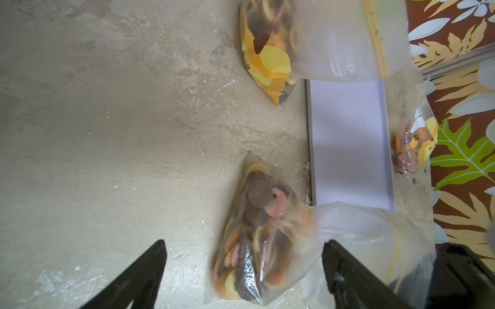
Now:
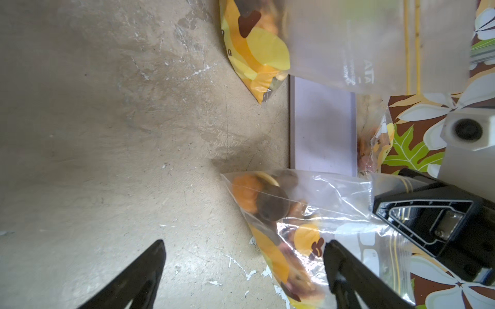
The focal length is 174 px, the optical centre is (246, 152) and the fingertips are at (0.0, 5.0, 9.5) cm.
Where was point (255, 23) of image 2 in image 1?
[266, 42]
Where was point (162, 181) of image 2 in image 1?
[202, 164]
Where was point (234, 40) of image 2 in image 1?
[251, 57]
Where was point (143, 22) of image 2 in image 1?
[190, 56]
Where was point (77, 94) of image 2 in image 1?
[152, 106]
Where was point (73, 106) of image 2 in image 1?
[150, 113]
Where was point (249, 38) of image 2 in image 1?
[261, 54]
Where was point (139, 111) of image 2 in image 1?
[187, 115]
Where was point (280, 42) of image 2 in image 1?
[284, 53]
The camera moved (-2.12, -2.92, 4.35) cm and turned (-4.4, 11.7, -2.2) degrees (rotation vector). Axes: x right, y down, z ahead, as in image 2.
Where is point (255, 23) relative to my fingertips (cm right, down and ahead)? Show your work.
Match in image 1: (266, 42)
Lens distortion: small
Without the rotation = (266, 42) rotated by (4.4, -11.7, 2.2) degrees = (235, 23)
Shift in x = 235 - 255 = -20 px
Pixels from centre = 235 - 246 = -11 px
Depth = (focal length * move right - pixels from centre * move ahead) / shift = (174 * (-2.12) - (-11) * 4.35) / (-20) = (-368.88 - (-47.85)) / (-20) = -321.03 / (-20) = 16.1 cm
Right of the camera ~ 0.9 cm
Down from the camera ~ -11.3 cm
From the fingertips = (right, down, depth) - fingertips = (0.9, -11.3, 16.1) - (0.0, 5.0, 9.5) = (0.9, -16.3, 6.6) cm
Between the fingers? no
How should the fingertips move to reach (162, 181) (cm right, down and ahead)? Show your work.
Match in image 1: (202, 164)
Lens distortion: small
Without the rotation = (202, 164) rotated by (4.4, -11.7, 2.2) degrees = (161, 148)
Shift in y = 148 - 181 = -33 px
Pixels from centre = 148 - 152 = -4 px
Depth = (focal length * move down - pixels from centre * move ahead) / shift = (174 * (-2.92) - (-4) * 4.35) / (-33) = (-508.08 - (-17.4)) / (-33) = -490.68 / (-33) = 14.9 cm
Right of the camera ~ -7.2 cm
Down from the camera ~ 2.3 cm
From the fingertips = (right, down, depth) - fingertips = (-7.2, 2.3, 14.9) - (0.0, 5.0, 9.5) = (-7.2, -2.7, 5.4) cm
Between the fingers? no
